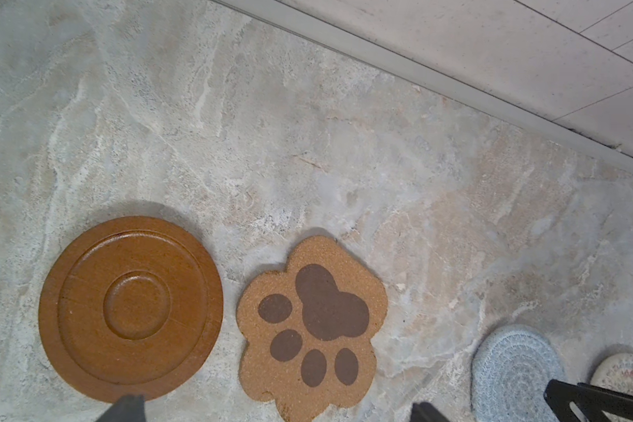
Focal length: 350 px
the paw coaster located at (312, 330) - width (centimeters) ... 12
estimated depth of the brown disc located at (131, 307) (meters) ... 0.22
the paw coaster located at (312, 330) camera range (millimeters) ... 258
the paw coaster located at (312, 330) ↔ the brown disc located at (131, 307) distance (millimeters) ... 126
